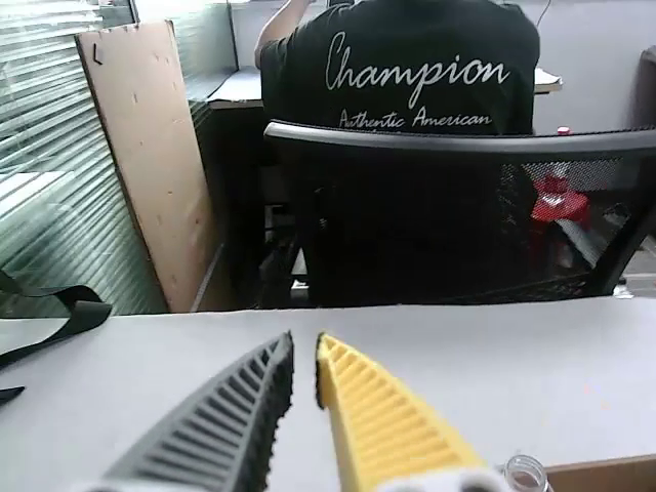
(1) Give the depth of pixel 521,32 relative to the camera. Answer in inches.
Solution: 25.3 inches.
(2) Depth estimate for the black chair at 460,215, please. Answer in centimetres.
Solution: 54.0 centimetres.
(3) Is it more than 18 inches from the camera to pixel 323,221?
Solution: Yes.
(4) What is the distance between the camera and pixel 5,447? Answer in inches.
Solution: 15.1 inches.
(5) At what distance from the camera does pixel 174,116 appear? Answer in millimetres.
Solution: 1124 millimetres.
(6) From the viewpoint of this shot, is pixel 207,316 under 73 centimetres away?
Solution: Yes.
